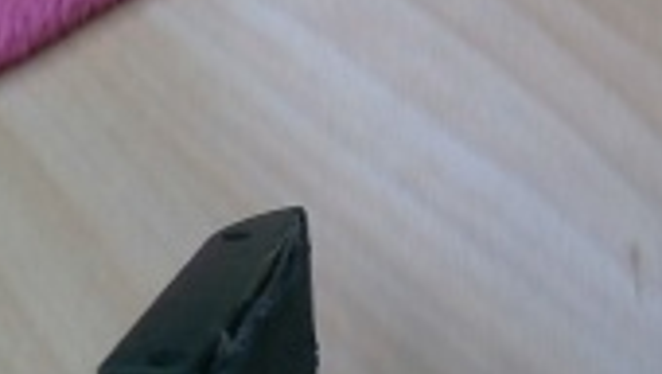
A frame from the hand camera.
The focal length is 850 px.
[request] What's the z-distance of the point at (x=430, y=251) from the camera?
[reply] ~15.1 centimeters
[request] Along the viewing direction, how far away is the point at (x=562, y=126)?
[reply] ~16.0 centimeters
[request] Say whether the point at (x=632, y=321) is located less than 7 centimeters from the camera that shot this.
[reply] no
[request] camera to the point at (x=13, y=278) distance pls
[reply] ~15.8 centimeters
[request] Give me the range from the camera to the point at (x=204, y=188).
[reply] ~16.2 centimeters
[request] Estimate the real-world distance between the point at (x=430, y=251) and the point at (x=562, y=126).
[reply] ~3.7 centimeters
